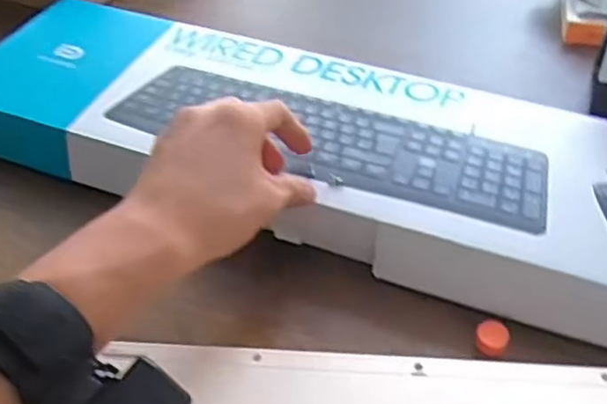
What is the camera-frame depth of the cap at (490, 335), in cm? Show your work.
Edges: (493, 318), (493, 357)
True span across the view ≈ 2.3 cm
Apparent span = 357 − 318 = 39 px
Focal length ≈ 670 px
Depth = focal length × true span ÷ apparent span = 670 × 2.3 ÷ 39 = 39.5 cm
